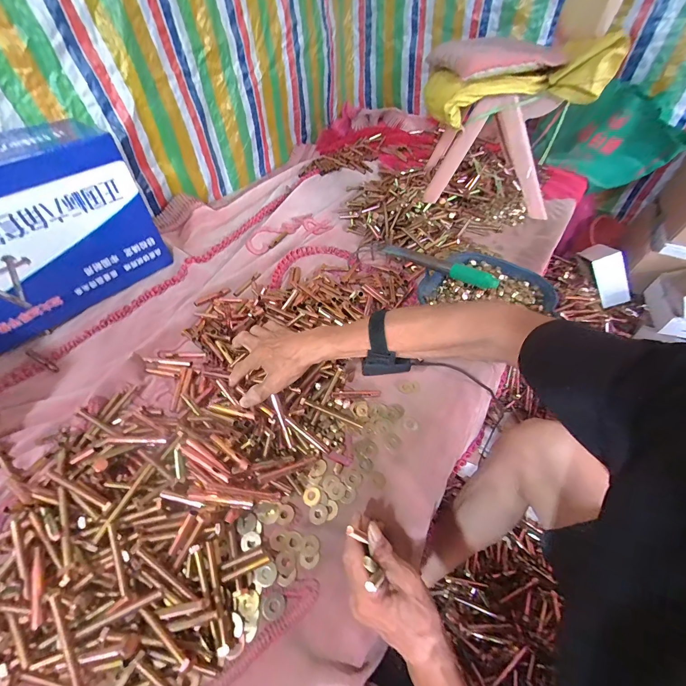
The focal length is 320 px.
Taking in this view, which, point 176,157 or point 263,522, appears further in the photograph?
point 176,157

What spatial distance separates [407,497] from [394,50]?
1.490 meters

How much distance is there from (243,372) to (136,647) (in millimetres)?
314

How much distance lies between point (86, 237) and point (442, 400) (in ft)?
2.536

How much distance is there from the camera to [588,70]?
0.657 m

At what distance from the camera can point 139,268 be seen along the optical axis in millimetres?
764

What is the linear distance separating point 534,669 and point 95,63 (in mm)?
1416

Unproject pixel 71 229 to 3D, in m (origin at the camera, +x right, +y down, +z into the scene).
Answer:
(-0.532, -0.222, 0.630)

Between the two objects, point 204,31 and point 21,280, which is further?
point 204,31

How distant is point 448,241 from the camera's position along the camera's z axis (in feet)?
2.789

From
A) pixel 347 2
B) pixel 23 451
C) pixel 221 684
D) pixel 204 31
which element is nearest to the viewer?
pixel 221 684

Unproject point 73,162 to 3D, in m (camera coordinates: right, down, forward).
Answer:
(-0.492, -0.330, 0.588)

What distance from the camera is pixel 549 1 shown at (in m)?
1.077

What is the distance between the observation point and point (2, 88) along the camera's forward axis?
1.983 ft

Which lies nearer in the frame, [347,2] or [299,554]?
[299,554]

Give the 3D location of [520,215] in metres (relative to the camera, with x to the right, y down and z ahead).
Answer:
(0.517, -0.370, 0.935)

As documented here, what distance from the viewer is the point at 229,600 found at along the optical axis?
1.203 feet

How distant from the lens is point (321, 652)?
0.341 m

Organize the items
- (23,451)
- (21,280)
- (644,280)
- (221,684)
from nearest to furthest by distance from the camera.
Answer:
(221,684) → (23,451) → (21,280) → (644,280)

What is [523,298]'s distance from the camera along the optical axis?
2.025 feet

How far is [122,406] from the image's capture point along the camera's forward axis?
0.553 m

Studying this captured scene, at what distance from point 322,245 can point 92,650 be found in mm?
804

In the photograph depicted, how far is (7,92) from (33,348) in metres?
0.487
